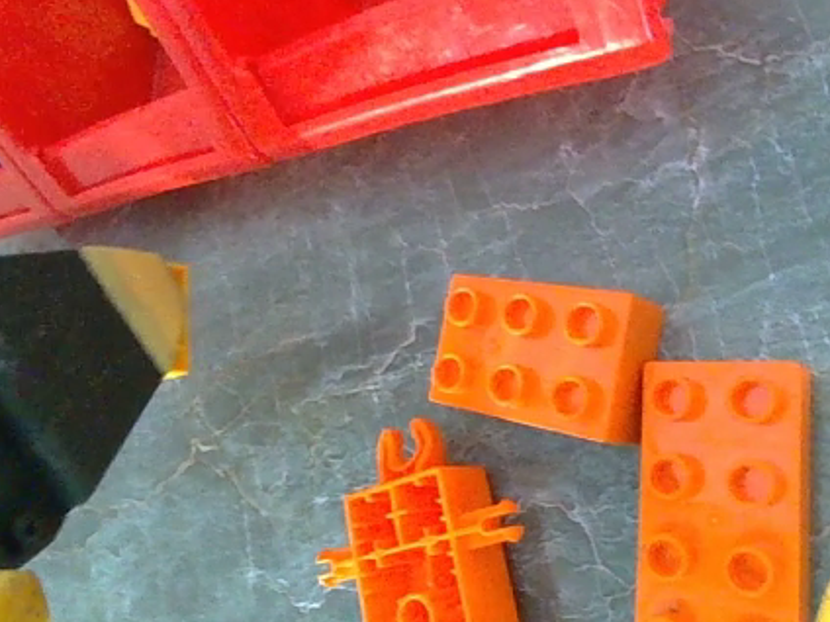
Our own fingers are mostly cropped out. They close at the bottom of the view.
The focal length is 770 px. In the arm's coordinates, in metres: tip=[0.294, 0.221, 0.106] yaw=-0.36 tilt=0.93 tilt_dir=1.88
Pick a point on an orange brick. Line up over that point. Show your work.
Orange brick: at (725, 456)
Going straight down, the gripper lands at: (679, 565)
Offset right in the image ≈ 0.009 m
Offset up in the image ≈ 0.021 m
Image right, in the arm's axes = (cos(yaw), sin(yaw)) = (cos(-0.36), sin(-0.36)) = (0.936, -0.352)
Image up, in the arm's axes = (-sin(yaw), cos(yaw)) = (0.352, 0.936)
Move = offset right × image right + offset up × image up = 0.009 × (0.936, -0.352) + 0.021 × (0.352, 0.936) = (0.016, 0.016) m
Target = tip + move = (0.294, 0.221) + (0.016, 0.016) = (0.310, 0.237) m
Length of the move = √(0.016² + 0.016²) = 0.023 m
Lined up before moving (within 0.02 m)? 0.023 ≥ 0.02, so no
